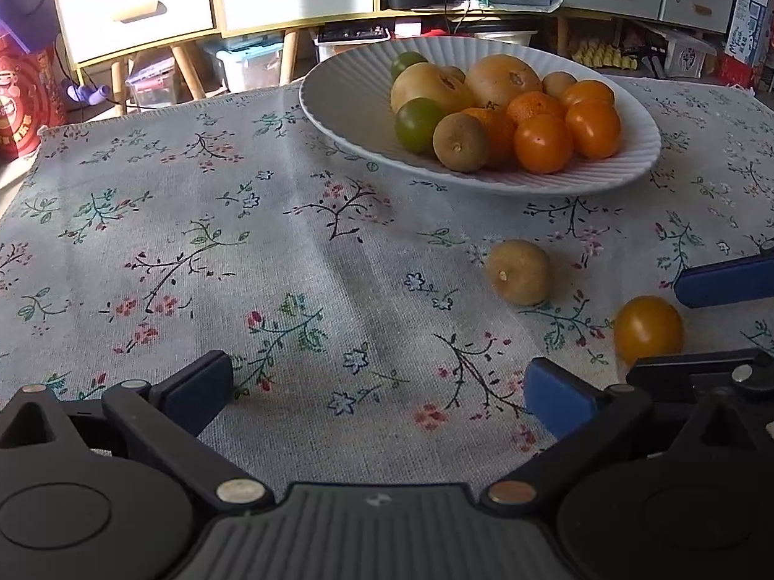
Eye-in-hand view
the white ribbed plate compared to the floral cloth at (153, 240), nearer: The floral cloth.
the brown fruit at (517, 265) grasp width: 2.6 centimetres.
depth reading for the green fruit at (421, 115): 21.9 centimetres.
